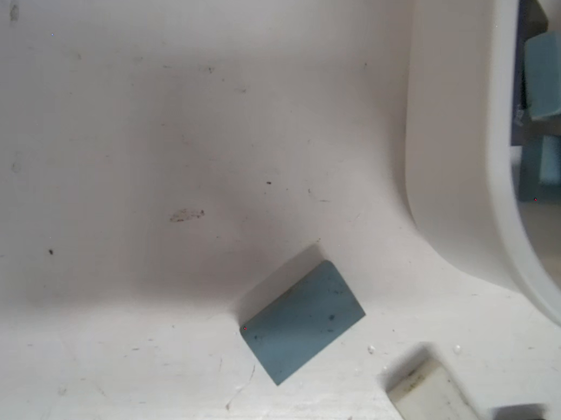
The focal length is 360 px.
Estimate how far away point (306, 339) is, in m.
0.141
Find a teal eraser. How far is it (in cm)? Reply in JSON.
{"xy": [555, 48], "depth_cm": 12.2}
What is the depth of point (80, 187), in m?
0.139
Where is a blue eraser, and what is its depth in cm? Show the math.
Pixel: (317, 310)
Edge pixels: (257, 357), (347, 285)
Span in the image = sqrt((347 - 257)**2 + (357 - 285)**2) = 115 px
Physical span ~ 4.3 cm
Distance = focal length * physical span / span in the image = 360 * 4.3 / 115 = 13.5 cm
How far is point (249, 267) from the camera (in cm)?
14.6
